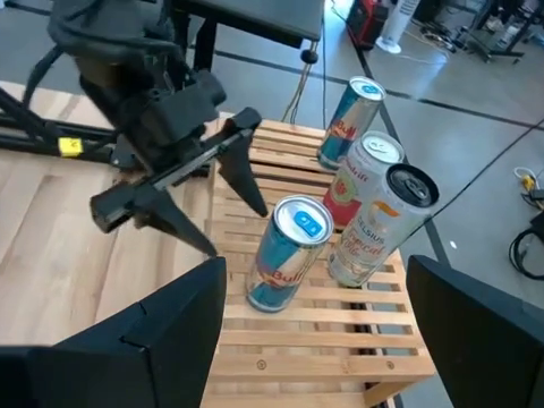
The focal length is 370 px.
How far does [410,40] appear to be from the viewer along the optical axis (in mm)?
3829

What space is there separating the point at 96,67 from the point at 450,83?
374.1cm

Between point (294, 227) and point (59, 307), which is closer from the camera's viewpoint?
point (294, 227)

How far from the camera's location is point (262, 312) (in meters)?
0.390

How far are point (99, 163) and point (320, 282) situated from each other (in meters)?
0.474

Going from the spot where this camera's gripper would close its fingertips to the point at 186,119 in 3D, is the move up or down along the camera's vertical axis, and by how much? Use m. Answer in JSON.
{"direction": "up", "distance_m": 0.085}

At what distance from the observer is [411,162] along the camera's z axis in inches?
94.13

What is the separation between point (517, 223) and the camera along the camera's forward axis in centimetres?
227.0

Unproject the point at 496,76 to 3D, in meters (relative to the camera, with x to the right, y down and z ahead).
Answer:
(2.404, -1.361, 3.806)

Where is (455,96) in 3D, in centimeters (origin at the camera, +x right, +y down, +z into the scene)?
(163.6, -95.6, 320.5)

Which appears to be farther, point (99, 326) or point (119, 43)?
point (119, 43)

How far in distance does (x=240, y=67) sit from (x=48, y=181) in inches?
83.09

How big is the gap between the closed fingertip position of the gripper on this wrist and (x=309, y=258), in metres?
0.207

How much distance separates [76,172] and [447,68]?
3828mm

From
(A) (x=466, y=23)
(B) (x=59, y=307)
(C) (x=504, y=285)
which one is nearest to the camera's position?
(B) (x=59, y=307)

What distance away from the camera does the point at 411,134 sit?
2.617m

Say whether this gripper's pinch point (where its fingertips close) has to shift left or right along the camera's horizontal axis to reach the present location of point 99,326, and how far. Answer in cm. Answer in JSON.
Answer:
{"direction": "left", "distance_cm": 4.5}

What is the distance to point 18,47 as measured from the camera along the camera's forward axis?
2098 millimetres

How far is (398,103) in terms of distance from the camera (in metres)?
2.860

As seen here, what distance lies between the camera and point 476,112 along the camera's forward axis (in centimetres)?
312.4

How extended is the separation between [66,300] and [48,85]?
5.985 ft

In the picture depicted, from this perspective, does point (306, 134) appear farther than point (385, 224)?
Yes

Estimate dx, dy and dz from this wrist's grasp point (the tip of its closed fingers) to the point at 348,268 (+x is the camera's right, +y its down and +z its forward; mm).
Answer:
(71, 53, 299)

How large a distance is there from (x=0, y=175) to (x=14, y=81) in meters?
1.667

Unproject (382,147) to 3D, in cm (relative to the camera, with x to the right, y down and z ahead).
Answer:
(13.1, -6.6, 43.0)

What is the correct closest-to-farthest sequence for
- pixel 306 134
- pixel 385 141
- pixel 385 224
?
pixel 385 224 → pixel 385 141 → pixel 306 134

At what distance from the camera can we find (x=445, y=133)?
2.756 metres
